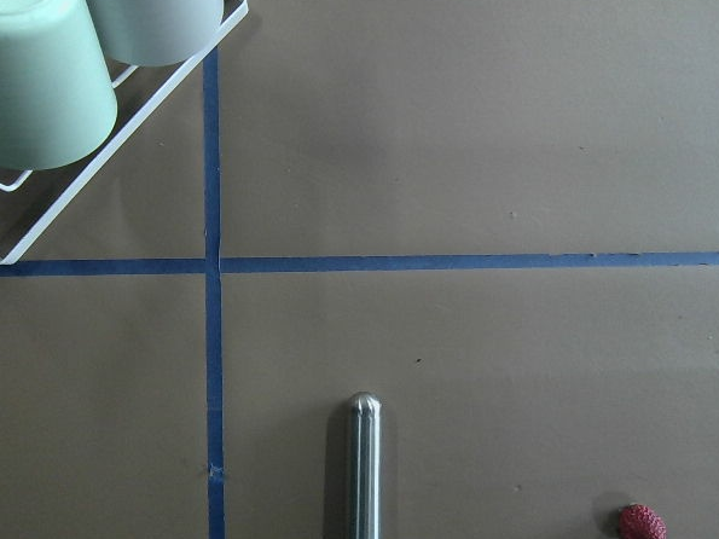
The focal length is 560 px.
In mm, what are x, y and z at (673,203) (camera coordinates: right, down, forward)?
(231, -48, 409)

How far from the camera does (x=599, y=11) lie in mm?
403

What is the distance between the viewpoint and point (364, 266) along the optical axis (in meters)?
0.381

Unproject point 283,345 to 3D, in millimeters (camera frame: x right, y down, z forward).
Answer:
(-50, 50, 373)

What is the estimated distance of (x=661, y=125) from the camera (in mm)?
409

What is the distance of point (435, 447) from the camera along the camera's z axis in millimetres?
385

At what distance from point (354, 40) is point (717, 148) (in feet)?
0.919

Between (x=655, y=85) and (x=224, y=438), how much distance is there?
1.292ft

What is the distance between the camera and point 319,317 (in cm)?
37.6

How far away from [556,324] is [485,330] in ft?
0.173

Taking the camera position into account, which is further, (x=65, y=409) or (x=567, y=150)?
(x=567, y=150)

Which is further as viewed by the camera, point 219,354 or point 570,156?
point 570,156

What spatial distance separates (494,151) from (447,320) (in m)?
0.123

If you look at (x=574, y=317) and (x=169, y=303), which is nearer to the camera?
(x=169, y=303)

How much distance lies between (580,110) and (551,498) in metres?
0.277

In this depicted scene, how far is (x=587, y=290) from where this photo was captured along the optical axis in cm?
40.0

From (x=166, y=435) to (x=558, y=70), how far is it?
36.6 centimetres

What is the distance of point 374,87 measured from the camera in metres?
0.382

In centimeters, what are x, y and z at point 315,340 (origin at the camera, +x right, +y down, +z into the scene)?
(-2.9, 4.7, 37.6)

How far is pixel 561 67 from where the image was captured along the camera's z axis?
0.399 metres

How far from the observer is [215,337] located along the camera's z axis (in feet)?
1.206
